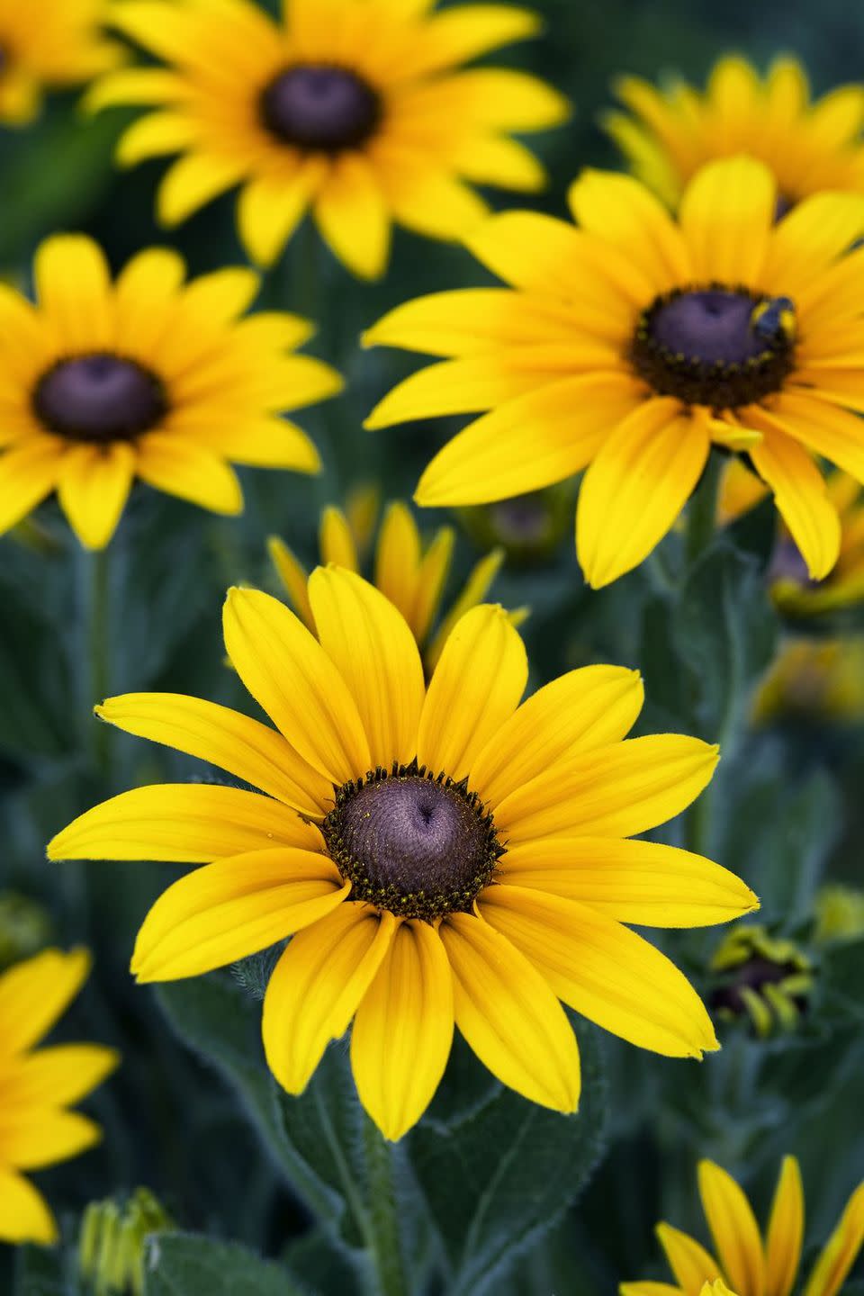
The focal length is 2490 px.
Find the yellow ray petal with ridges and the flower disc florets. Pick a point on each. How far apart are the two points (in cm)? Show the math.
Yellow ray petal with ridges: at (180, 824), depth: about 26.6 cm
Flower disc florets: at (412, 841), depth: about 27.5 cm
Difference across the image: about 2.5 cm
Depth difference = 27.5 - 26.6 = 0.9 cm
Distance = sqrt(difference across the image^2 + depth difference^2) = sqrt(2.5^2 + 0.9^2) = 2.7 cm
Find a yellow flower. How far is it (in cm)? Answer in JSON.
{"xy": [421, 848], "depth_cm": 27.5}
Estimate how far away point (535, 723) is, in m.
0.285
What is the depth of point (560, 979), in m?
0.266
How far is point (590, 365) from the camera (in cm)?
32.5
